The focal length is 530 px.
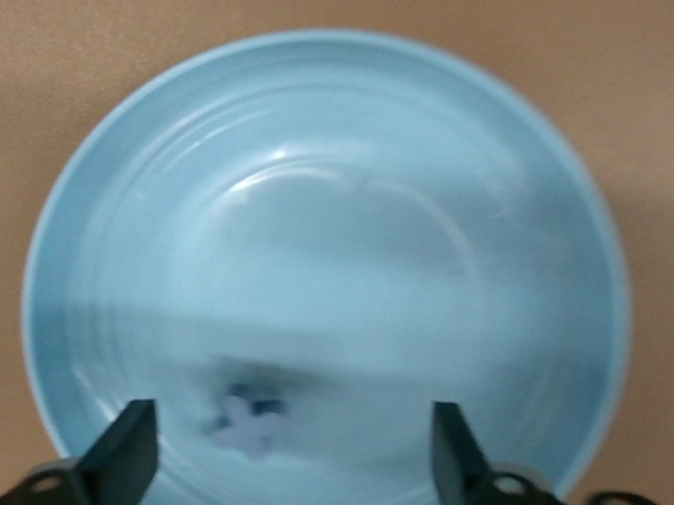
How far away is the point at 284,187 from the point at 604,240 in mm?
107

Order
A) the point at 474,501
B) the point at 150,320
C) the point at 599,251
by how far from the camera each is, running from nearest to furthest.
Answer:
the point at 474,501, the point at 599,251, the point at 150,320

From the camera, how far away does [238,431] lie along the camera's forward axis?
19.9 cm

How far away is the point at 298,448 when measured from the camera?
0.678 ft

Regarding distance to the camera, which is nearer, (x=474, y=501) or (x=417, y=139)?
(x=474, y=501)

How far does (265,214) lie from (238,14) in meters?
0.070

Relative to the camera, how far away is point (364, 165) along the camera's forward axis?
185 mm

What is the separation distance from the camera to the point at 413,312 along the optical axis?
197 mm

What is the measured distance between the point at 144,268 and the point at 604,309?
159 mm

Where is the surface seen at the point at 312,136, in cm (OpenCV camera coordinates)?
(-0.9, -4.0, 18.2)

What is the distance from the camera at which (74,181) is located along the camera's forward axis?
0.167 meters

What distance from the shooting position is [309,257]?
0.630ft

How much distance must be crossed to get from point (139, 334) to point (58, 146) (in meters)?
0.074

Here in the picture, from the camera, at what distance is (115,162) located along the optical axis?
0.172 metres

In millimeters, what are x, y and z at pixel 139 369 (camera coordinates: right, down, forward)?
(-74, 44, 198)

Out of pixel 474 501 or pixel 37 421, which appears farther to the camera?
pixel 37 421

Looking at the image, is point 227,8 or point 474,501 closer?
point 474,501

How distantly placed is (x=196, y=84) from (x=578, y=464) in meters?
0.180

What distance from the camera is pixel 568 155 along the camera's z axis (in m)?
0.163

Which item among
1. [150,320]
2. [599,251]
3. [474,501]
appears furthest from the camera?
[150,320]

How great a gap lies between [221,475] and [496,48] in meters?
0.189

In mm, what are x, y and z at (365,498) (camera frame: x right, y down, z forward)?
(11, 95, 208)

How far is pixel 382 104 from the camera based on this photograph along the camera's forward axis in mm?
177
